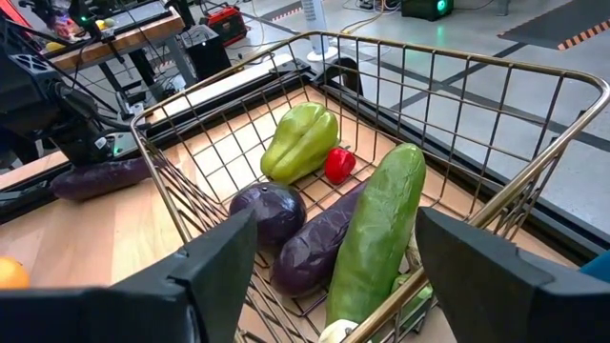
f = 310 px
Prompt: If y coordinates were measured upward from the bottom edge of the photo, which of the green pepper at (x=300, y=141) or the cucumber would have the smaller y?
A: the cucumber B: the green pepper
Response: A

Prompt: If a point cloud filter discards everything beyond a cutoff distance, which of the green pepper at (x=300, y=141) or the cucumber could survive while the other is cut?
A: the green pepper B: the cucumber
Response: B

Prompt: Suppose someone insists the green pepper at (x=300, y=141) is not farther from the camera than the cucumber. Are they wrong or right?
A: right B: wrong
Response: B

